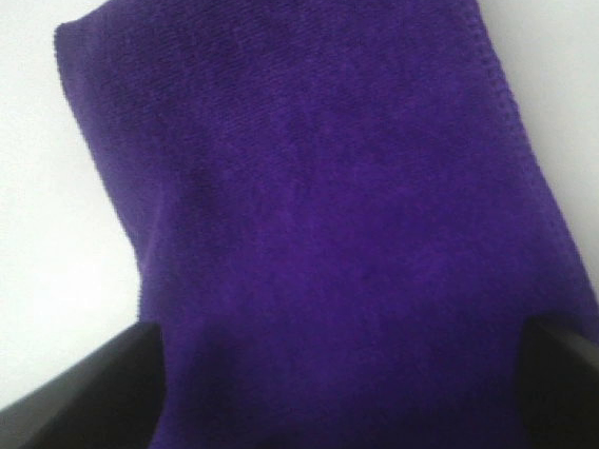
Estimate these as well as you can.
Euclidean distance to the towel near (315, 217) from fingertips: 0.03 m
